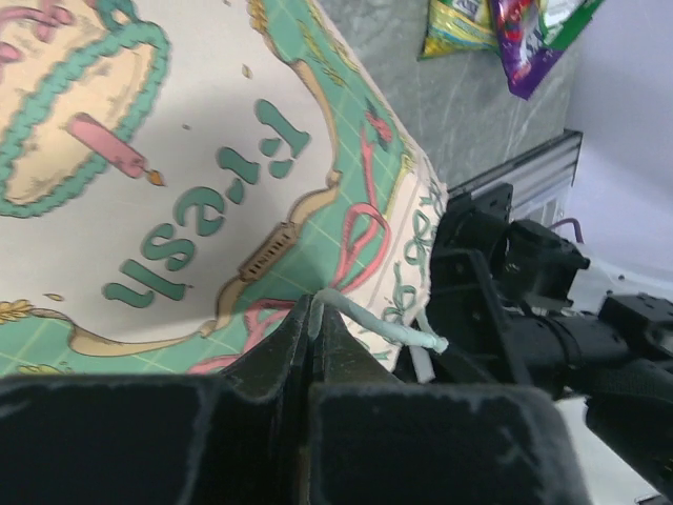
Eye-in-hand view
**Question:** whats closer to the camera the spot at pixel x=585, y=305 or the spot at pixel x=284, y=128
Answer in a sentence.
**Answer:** Comparing the spot at pixel x=585, y=305 with the spot at pixel x=284, y=128, the nearer to the camera is the spot at pixel x=284, y=128.

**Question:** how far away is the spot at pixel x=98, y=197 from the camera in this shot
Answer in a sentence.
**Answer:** The camera sees the spot at pixel x=98, y=197 at a depth of 4.7 in.

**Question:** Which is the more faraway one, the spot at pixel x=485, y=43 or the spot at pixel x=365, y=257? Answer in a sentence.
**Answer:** Checking the spot at pixel x=485, y=43 against the spot at pixel x=365, y=257, the farther from the camera turns out to be the spot at pixel x=485, y=43.

